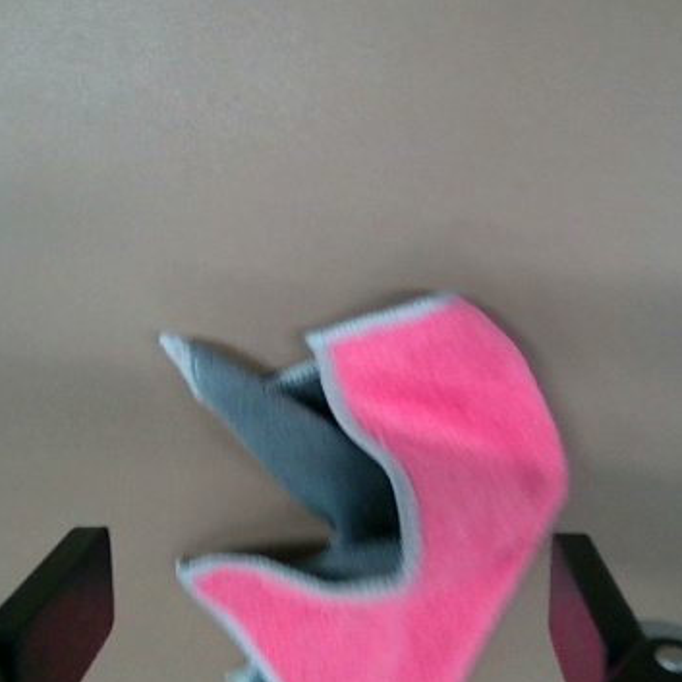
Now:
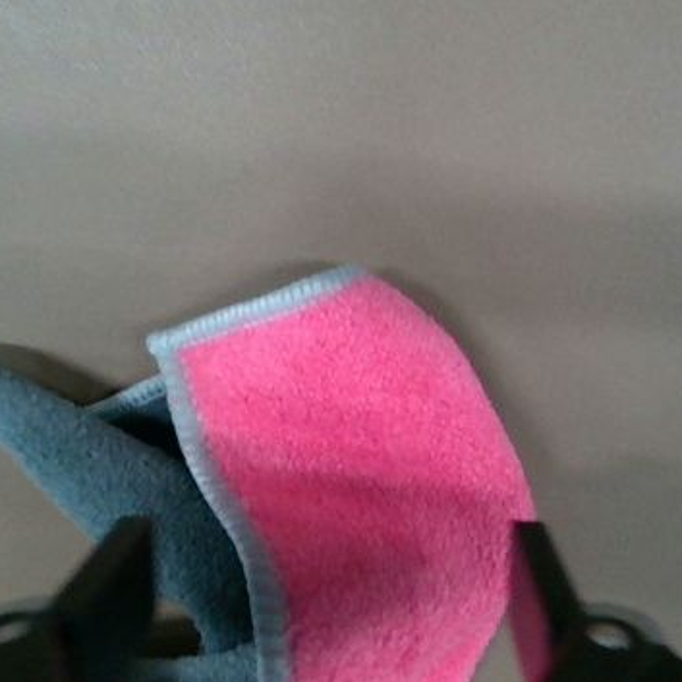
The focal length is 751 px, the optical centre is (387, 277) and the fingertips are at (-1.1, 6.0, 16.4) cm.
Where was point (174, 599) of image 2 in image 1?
[327, 511]
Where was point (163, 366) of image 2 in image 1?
[318, 355]
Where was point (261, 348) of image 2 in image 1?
[389, 346]
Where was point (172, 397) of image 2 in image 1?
[325, 377]
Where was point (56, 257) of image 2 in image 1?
[244, 278]
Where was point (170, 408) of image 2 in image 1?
[323, 384]
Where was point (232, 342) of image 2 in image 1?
[369, 341]
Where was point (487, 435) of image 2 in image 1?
[537, 409]
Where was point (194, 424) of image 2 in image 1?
[341, 396]
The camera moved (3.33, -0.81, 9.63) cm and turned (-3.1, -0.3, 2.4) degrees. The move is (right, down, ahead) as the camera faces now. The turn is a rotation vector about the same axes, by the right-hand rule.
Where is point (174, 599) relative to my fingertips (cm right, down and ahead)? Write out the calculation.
Match in image 1: (327, 511)
Lens distortion: small
Corrected for the turn = (327, 511) rotated by (3.1, 0.3, -2.4) degrees = (341, 469)
Parallax in x = 341 − 174 = 167 px
Pixels from centre = 341 − 387 = -46 px
Depth = (focal length × move right − pixels from centre × move ahead) ÷ parallax = (751 × 3.33 − (-46) × 9.63) ÷ 167 = (2500.83 − (-442.98)) ÷ 167 = 2943.81 ÷ 167 = 17.6 cm
Right of the camera = (x − centre x) × depth ÷ focal length = (174 − 387) × 17.6 ÷ 751 = -5.0 cm
Down from the camera = (y − centre y) × depth ÷ focal length = (599 − 277) × 17.6 ÷ 751 = 7.5 cm
From the fingertips = (right, down, depth) − fingertips = (-5.0, 7.5, 17.6) − (-1.1, 6.0, 16.4) = (-3.9, 1.5, 1.2) cm
Between the fingers? maybe
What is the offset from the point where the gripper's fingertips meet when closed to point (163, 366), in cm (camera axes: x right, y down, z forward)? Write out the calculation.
Match in image 1: (318, 355)
Lens distortion: small
Corrected for the turn = (318, 355) rotated by (3.1, 0.3, -2.4) degrees = (325, 317)
Parallax in x = 325 − 163 = 162 px
Pixels from centre = 325 − 387 = -62 px
Depth = (focal length × move right − pixels from centre × move ahead) ÷ parallax = (751 × 3.33 − (-62) × 9.63) ÷ 162 = (2500.83 − (-597.06)) ÷ 162 = 3097.89 ÷ 162 = 19.1 cm
Right of the camera = (x − centre x) × depth ÷ focal length = (163 − 387) × 19.1 ÷ 751 = -5.7 cm
Down from the camera = (y − centre y) × depth ÷ focal length = (366 − 277) × 19.1 ÷ 751 = 2.3 cm
From the fingertips = (right, down, depth) − fingertips = (-5.7, 2.3, 19.1) − (-1.1, 6.0, 16.4) = (-4.6, -3.7, 2.7) cm
Between the fingers? no
